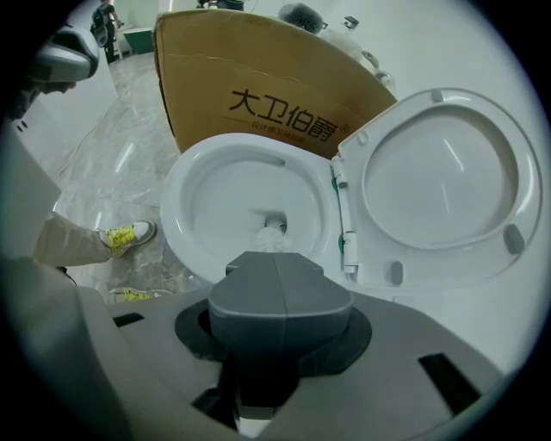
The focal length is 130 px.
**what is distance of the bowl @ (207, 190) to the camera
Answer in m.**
0.304 m.

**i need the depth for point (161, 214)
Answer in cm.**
18.3 cm.

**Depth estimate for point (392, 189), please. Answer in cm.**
20.3 cm.

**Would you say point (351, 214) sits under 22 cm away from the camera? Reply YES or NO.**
NO.

